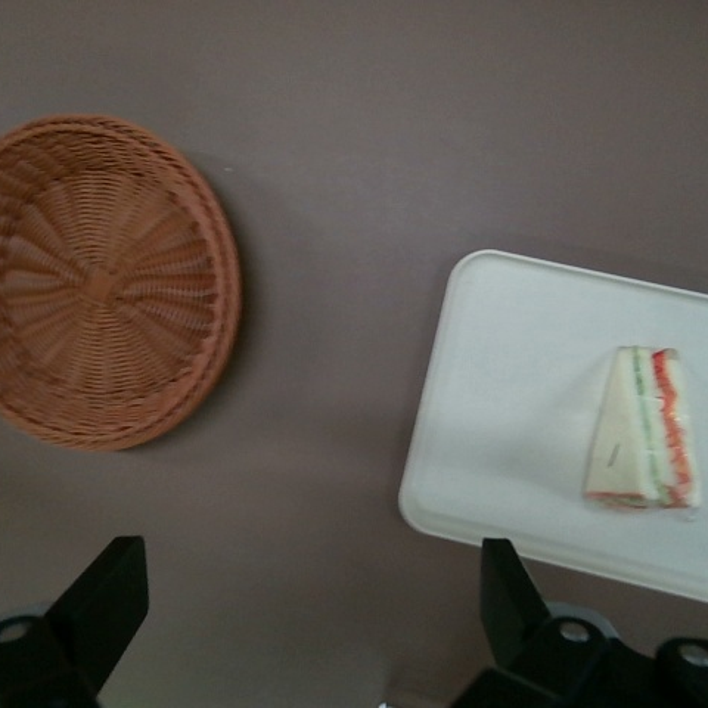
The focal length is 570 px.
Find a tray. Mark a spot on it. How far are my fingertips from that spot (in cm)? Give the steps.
Where the fingertips would meet: at (318, 545), depth ≈ 16.3 cm
Tray: at (505, 428), depth ≈ 51.7 cm
Ahead = object depth − fingertip depth = 51.7 − 16.3 = 35.4 cm
Right of the fingertips ≈ 14.2 cm
Down from the fingertips ≈ 0.8 cm
Distance = √(ahead² + right² + down²) = √(35.4² + 14.2² + 0.8²) = 38.2 cm
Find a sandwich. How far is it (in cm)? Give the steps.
Pixel: (643, 432)
Edges: (641, 347), (641, 508)
Size in pixels = 508 − 347 = 161 px
Physical size ≈ 13.8 cm
Depth = focal length × physical size / size in pixels = 570 × 13.8 / 161 = 48.9 cm
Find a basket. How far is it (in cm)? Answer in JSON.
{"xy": [87, 282], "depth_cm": 54.3}
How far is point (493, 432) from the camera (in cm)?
51.8
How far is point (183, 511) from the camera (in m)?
0.56
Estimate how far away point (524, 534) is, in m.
0.52
